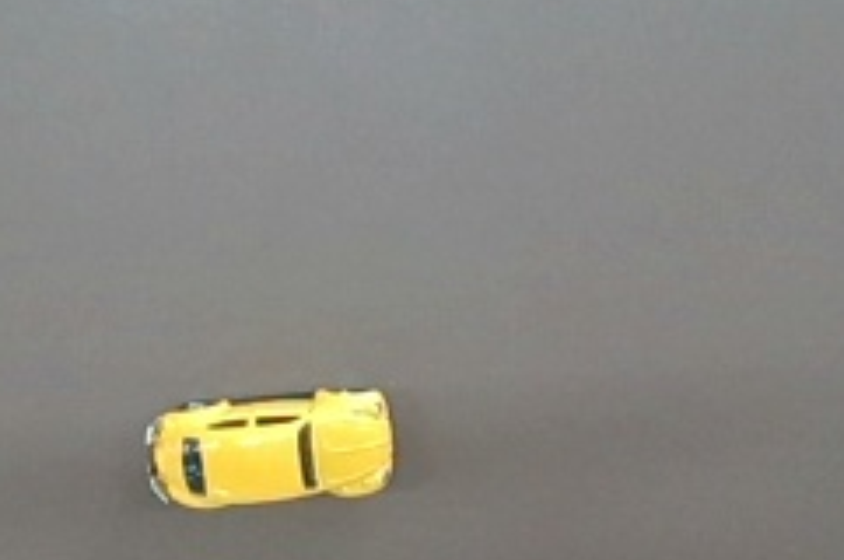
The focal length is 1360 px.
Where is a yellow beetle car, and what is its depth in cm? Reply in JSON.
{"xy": [285, 446], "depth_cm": 58.6}
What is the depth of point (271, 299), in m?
0.608
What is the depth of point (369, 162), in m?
0.595
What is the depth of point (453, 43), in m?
0.584
